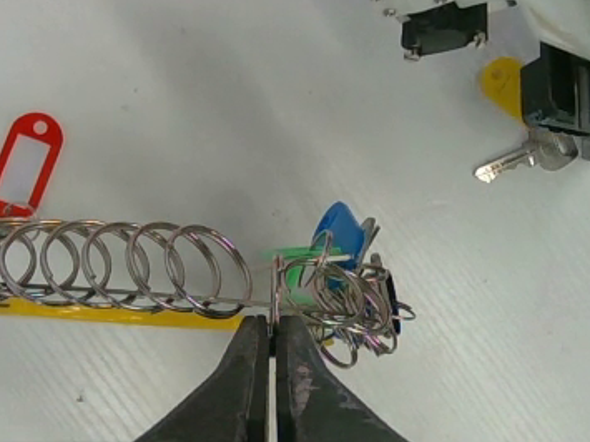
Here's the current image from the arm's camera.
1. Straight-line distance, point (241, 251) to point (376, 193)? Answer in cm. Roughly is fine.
7 centimetres.
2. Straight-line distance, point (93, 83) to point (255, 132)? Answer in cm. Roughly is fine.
7 centimetres.
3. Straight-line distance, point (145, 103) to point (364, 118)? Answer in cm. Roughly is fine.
10 centimetres.
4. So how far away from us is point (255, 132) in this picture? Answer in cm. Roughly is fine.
29 centimetres.
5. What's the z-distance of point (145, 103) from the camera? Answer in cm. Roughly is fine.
29 centimetres.
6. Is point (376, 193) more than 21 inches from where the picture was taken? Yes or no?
No.
